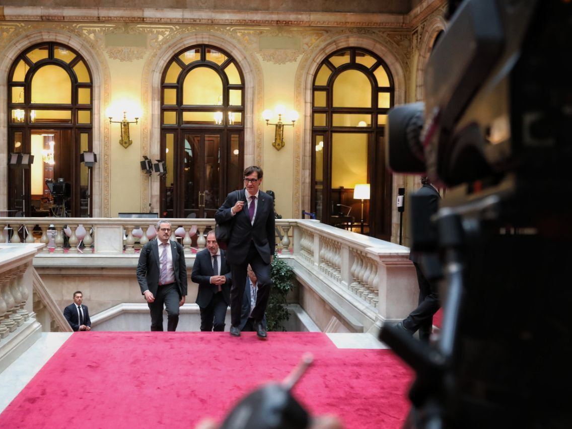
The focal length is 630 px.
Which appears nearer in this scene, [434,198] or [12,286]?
[434,198]

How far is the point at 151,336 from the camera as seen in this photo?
6011 millimetres

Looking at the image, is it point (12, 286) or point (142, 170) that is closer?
point (12, 286)

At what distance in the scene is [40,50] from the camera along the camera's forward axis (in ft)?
52.1

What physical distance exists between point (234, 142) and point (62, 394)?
12.4m

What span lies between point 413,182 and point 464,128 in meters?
15.1

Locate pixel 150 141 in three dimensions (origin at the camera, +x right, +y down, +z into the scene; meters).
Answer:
(-3.45, -1.86, 15.86)

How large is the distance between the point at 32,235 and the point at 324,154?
7.48 meters

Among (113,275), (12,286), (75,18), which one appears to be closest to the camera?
(12,286)

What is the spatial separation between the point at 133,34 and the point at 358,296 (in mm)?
11363

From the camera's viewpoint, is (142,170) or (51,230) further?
(142,170)

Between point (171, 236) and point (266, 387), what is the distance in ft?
27.3

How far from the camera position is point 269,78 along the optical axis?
16.0 metres

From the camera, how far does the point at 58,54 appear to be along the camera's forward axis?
625 inches

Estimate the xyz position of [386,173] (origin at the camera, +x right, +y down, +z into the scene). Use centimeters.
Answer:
(268, -107, 1663)

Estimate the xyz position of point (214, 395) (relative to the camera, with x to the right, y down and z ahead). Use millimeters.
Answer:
(-493, 1240, 4295)

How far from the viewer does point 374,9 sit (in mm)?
16218

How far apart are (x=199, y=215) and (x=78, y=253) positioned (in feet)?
15.0

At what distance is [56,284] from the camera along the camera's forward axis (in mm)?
11952

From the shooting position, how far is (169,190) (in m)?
16.1

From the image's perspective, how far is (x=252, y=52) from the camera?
16022 millimetres

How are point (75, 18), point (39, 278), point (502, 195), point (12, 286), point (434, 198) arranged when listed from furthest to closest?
1. point (75, 18)
2. point (39, 278)
3. point (12, 286)
4. point (434, 198)
5. point (502, 195)

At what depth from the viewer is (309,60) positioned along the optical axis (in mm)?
16072
